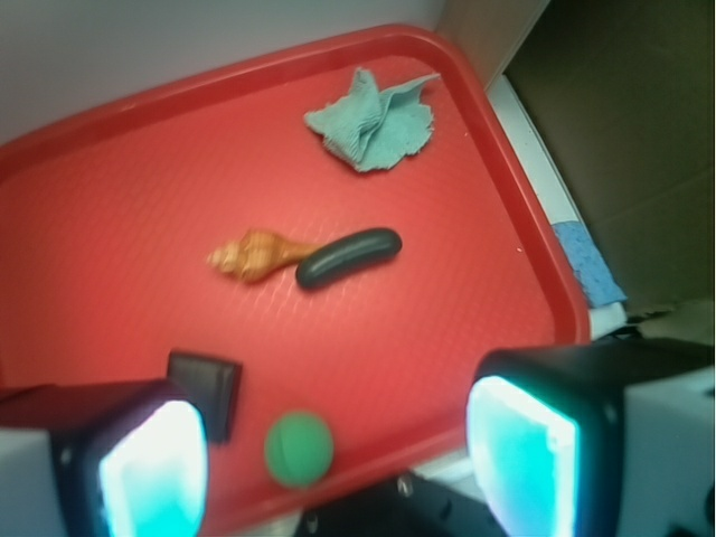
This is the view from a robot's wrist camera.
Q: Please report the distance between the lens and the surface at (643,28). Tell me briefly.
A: 0.188 m from the camera.
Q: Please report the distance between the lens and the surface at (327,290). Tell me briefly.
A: 0.254 m from the camera.
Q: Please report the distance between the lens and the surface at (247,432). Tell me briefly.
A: 0.234 m from the camera.
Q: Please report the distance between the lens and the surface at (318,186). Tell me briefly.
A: 0.268 m from the camera.
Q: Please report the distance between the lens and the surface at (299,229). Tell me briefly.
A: 0.261 m from the camera.
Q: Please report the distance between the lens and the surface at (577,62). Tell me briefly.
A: 0.239 m from the camera.
